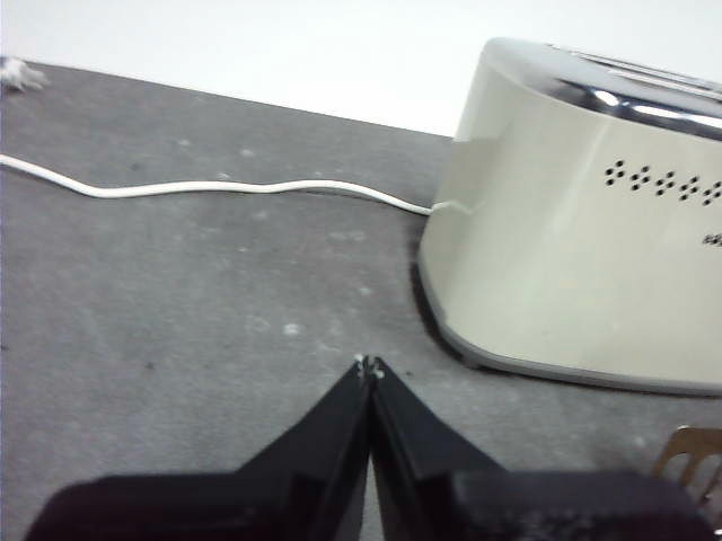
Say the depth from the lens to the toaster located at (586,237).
About 10.2 inches
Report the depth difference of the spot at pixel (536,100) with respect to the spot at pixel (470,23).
About -18.1 inches
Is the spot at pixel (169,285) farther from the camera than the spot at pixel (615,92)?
Yes
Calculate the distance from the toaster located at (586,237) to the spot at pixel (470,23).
About 21.8 inches
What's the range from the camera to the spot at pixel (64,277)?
About 12.9 inches
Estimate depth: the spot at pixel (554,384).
About 13.1 inches
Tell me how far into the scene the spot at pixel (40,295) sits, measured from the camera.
About 12.2 inches
